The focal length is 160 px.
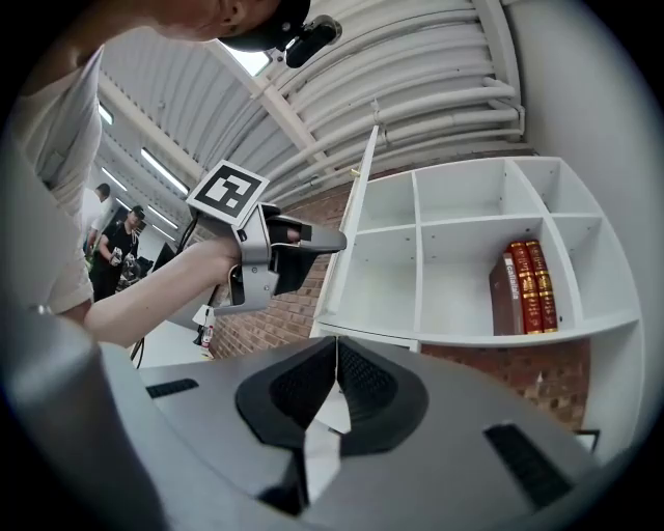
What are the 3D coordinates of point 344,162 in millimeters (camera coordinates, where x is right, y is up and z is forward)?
(98, 939, 1302)

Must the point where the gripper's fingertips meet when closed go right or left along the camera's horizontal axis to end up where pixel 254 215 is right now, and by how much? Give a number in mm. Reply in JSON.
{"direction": "left", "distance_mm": 72}

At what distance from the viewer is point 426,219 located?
680 millimetres

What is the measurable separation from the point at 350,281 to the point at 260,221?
0.50 metres

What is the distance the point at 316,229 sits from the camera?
0.620 ft

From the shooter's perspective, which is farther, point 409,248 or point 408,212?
point 408,212

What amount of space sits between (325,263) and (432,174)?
2.540ft

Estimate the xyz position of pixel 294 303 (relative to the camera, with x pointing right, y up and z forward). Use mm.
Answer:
(-267, -264, 1007)

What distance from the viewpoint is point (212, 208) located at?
0.401ft

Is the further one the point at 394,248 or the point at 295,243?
the point at 394,248

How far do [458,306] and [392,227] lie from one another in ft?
1.21

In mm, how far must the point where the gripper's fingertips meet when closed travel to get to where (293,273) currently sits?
131

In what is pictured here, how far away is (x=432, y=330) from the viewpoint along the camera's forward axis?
1.577 ft

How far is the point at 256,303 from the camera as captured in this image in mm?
154

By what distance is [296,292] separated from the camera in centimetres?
104.3

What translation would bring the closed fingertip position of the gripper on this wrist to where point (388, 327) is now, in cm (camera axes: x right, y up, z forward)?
(21.6, -19.3, 45.8)

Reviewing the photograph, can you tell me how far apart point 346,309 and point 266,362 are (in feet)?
1.73

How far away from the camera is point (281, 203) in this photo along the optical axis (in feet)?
6.56

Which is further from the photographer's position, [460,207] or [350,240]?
[460,207]

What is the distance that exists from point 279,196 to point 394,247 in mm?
1742

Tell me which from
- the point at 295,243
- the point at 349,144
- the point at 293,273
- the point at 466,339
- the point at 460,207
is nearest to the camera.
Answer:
the point at 295,243

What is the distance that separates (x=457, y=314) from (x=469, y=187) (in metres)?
0.54

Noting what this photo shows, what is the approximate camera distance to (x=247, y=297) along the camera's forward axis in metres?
0.15

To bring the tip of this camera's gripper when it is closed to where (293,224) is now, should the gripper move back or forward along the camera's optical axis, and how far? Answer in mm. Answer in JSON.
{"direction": "forward", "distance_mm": 72}

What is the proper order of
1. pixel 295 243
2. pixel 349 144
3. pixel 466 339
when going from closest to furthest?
pixel 295 243
pixel 466 339
pixel 349 144

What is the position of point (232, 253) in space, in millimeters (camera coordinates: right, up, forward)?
(-113, 11, 157)

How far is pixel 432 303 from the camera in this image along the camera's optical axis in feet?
1.71
